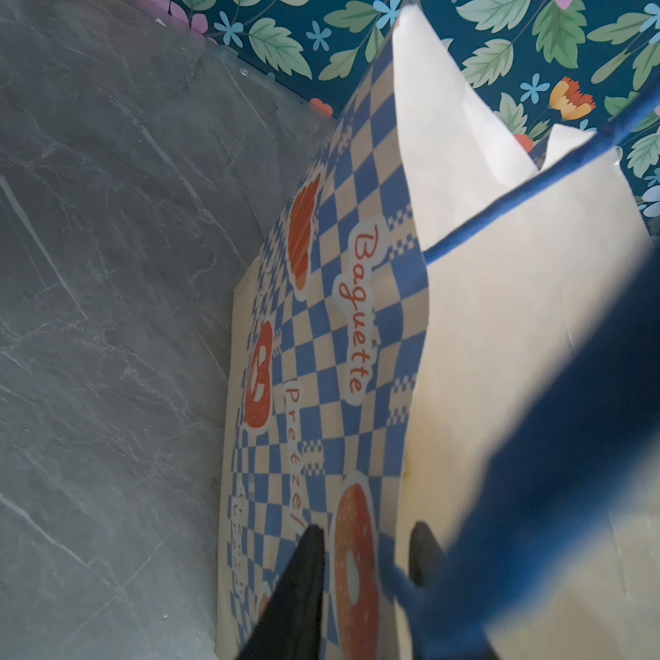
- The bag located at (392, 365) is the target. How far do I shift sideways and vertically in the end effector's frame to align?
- Right: 0.7 cm, up: 3.7 cm.
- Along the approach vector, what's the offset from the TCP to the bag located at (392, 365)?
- 2.2 cm.
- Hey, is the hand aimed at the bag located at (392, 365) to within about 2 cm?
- No.
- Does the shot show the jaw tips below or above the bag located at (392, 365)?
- Below.
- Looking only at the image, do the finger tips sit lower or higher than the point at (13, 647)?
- Higher.
